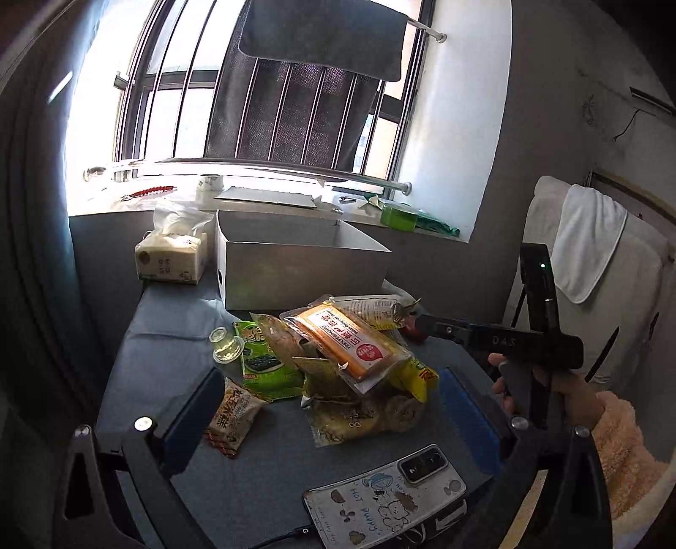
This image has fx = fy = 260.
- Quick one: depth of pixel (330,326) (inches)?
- Looks like 12.3 inches.
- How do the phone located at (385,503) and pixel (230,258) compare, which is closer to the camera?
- The nearer one is the phone located at (385,503).
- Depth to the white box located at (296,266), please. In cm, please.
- 39.8 centimeters from the camera.
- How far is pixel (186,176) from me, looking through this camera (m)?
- I'd estimate 0.831 meters.
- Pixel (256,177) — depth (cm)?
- 90.1 centimeters.
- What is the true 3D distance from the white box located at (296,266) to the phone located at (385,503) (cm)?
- approx 33.8 centimeters
